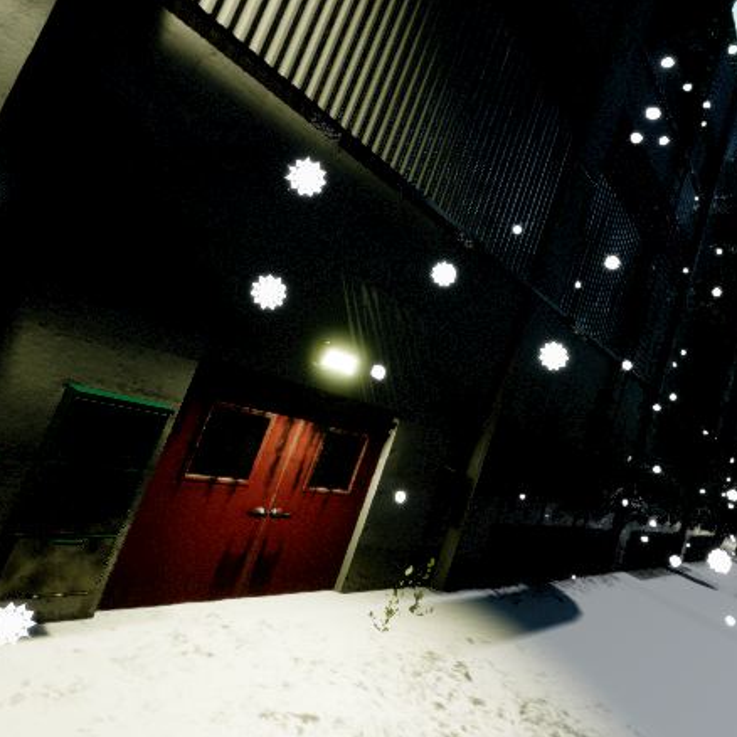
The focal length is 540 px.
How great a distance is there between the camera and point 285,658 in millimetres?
5401

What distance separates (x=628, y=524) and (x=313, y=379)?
40.2 feet

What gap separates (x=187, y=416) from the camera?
531cm

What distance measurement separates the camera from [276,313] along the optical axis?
18.2 feet

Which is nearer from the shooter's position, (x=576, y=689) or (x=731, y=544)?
(x=576, y=689)

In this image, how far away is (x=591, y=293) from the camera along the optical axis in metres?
10.5

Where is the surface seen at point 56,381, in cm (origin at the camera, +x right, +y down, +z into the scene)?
(-232, 6, 437)

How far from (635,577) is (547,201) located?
36.7 feet

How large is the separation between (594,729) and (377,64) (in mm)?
7473

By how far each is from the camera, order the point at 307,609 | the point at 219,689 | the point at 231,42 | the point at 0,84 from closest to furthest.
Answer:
the point at 0,84
the point at 231,42
the point at 219,689
the point at 307,609

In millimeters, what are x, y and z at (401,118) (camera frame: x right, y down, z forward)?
(398, -2937, 5987)

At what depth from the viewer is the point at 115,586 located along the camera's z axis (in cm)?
528

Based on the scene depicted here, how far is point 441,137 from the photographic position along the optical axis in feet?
21.4

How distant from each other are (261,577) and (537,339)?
5.51m

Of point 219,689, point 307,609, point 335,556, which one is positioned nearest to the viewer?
point 219,689

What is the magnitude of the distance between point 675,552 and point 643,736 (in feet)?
54.6

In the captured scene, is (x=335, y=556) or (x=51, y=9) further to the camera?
(x=335, y=556)

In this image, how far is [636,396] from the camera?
1371 cm

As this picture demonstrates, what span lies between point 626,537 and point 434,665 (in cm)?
1078

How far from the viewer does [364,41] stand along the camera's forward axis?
5.38m

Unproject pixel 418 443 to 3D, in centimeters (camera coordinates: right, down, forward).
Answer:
(74, 100, 764)

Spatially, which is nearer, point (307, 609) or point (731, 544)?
point (307, 609)

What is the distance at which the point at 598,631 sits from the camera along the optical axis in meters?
9.12
